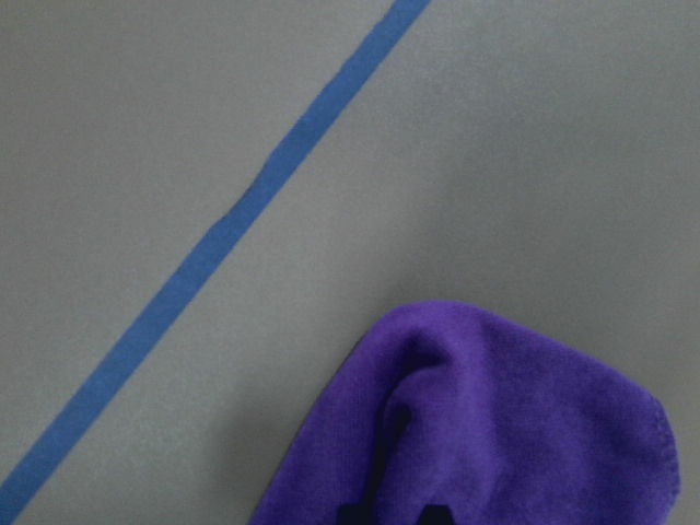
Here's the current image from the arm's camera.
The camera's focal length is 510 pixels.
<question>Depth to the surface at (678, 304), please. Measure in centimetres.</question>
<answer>Roughly 19.7 centimetres.</answer>
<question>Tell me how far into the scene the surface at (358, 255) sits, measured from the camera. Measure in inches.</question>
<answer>Somewhere near 7.1 inches.</answer>
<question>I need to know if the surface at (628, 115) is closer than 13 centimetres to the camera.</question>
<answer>Nope.</answer>
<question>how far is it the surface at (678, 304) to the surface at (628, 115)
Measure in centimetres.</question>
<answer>Approximately 7.7 centimetres.</answer>
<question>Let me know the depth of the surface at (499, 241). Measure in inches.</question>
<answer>It's 7.4 inches away.</answer>
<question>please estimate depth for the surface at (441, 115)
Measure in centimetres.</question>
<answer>Depth: 18.7 centimetres.</answer>
